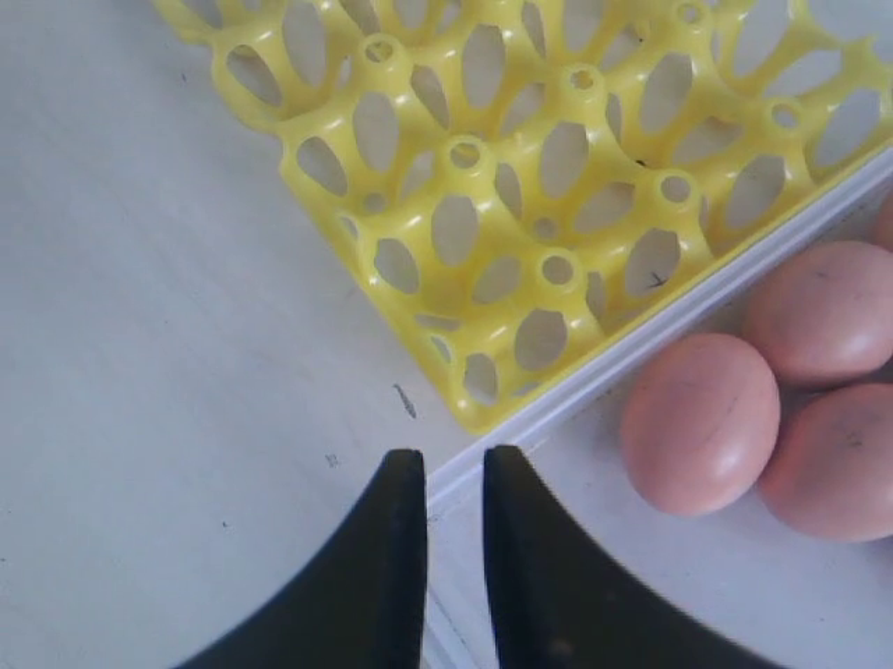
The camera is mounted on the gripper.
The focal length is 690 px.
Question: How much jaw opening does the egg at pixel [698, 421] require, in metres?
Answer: Approximately 0.046 m.

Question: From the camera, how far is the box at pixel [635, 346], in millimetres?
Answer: Approximately 239 mm.

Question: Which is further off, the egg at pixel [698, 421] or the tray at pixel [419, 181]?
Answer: The tray.

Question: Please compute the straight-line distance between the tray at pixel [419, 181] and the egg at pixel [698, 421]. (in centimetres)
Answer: Approximately 12.7 cm.

